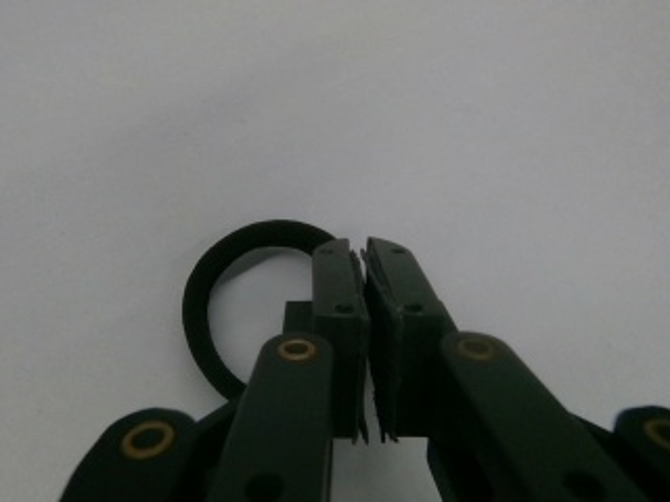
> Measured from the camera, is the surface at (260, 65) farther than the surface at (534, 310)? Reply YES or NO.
YES.
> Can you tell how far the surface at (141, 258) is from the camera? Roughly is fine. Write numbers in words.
Twelve centimetres.
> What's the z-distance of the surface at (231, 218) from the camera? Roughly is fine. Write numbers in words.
Thirteen centimetres.
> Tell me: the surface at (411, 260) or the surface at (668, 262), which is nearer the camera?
The surface at (411, 260).
